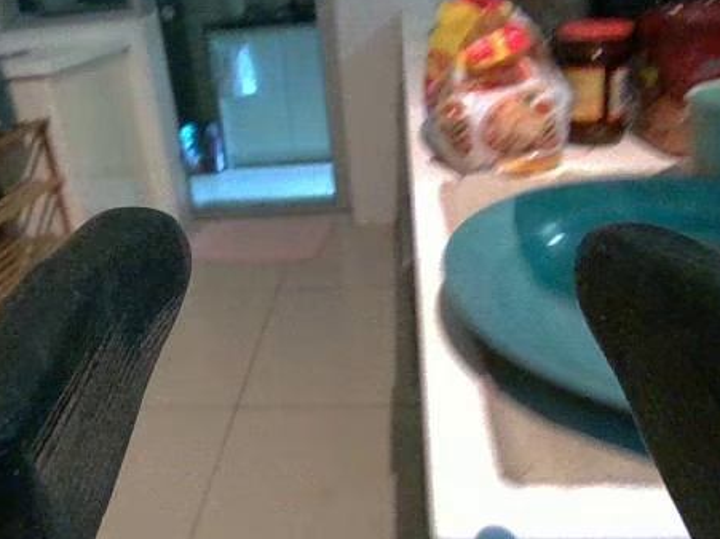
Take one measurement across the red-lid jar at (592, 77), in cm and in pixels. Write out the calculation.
Actual size ≈ 11.2 cm
Edge pixels: (590, 142), (595, 20)
Apparent size = √((595 - 590)² + (142 - 20)²) = 122 px
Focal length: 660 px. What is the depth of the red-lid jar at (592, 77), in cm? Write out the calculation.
Distance from the camera = focal length · actual size / apparent size = 660 · 11.2 / 122 = 60.6 cm
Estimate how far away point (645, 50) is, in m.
0.564
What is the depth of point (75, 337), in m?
0.067
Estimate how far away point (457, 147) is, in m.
0.548
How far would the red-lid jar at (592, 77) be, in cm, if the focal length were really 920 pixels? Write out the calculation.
Distance from the camera = focal length · actual size / apparent size = 920 · 11.2 / 122 = 84.5 cm
